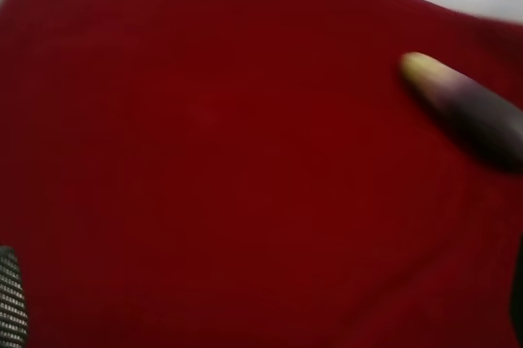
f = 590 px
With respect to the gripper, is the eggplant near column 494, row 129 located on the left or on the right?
right

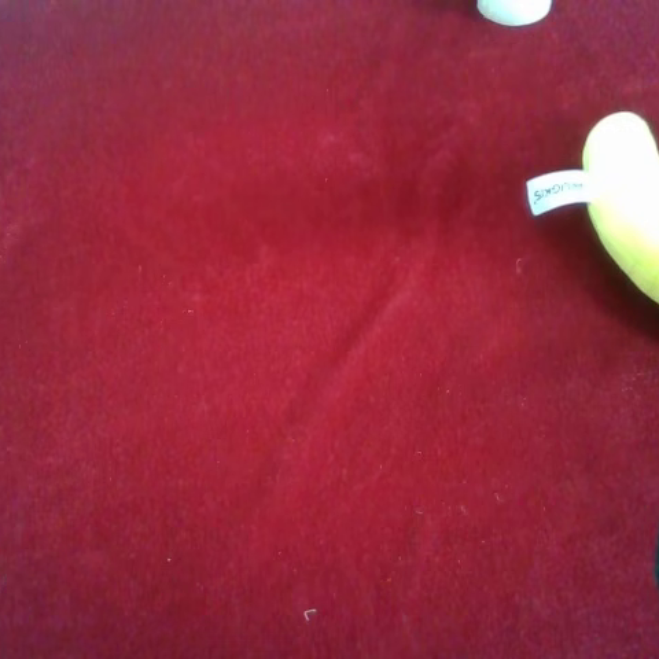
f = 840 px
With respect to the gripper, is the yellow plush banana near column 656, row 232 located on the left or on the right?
right

